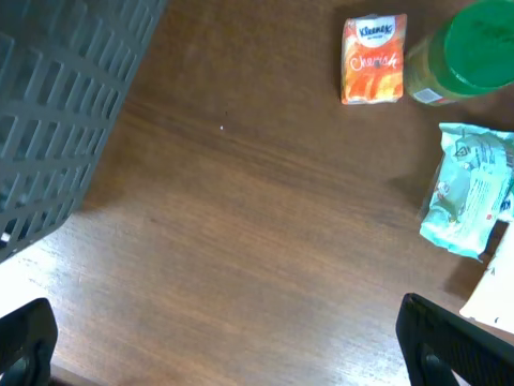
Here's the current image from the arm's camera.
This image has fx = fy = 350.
The lateral offset of the packet at 374,33 from the gripper fingertips is 132 millimeters right.
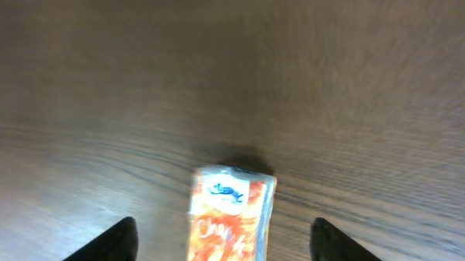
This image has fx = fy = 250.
The lateral offset of the orange pack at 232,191 from the gripper fingertips is 7 millimeters right.
